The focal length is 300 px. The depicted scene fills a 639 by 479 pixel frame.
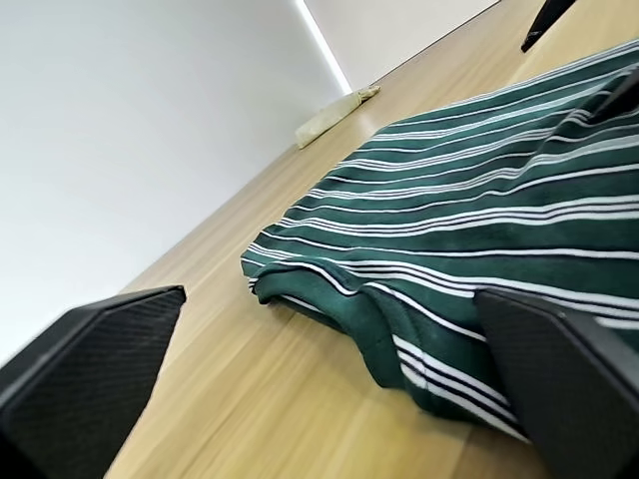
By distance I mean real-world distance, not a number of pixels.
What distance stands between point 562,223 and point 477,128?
0.151 metres

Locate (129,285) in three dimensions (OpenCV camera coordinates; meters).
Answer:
(-0.364, 0.050, 0.567)

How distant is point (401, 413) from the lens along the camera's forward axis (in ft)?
0.358

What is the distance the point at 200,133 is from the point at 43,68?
26.6 cm

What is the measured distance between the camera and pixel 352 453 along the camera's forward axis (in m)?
0.107

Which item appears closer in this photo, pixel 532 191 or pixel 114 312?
pixel 114 312

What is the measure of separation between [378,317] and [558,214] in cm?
8.9

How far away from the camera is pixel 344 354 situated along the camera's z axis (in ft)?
0.479

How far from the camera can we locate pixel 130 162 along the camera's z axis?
582mm

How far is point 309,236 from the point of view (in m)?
0.252

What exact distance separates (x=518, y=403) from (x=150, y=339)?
0.092 metres

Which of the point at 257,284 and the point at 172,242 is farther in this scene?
the point at 172,242

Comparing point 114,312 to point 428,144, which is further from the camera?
point 428,144

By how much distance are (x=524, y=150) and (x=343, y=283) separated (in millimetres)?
137

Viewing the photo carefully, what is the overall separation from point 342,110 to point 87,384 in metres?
0.771

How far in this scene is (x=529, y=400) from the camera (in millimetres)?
69

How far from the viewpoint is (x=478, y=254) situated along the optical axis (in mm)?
135

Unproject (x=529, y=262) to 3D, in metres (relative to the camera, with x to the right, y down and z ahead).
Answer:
(0.082, 0.002, 0.120)

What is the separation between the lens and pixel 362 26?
32.37 inches

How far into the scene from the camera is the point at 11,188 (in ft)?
1.548

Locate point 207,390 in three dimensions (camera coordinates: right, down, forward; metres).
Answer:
(-0.069, 0.078, 0.180)

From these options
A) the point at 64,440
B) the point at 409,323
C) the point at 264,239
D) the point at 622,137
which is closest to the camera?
the point at 64,440

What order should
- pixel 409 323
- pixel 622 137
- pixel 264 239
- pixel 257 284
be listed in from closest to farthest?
pixel 409 323, pixel 622 137, pixel 257 284, pixel 264 239
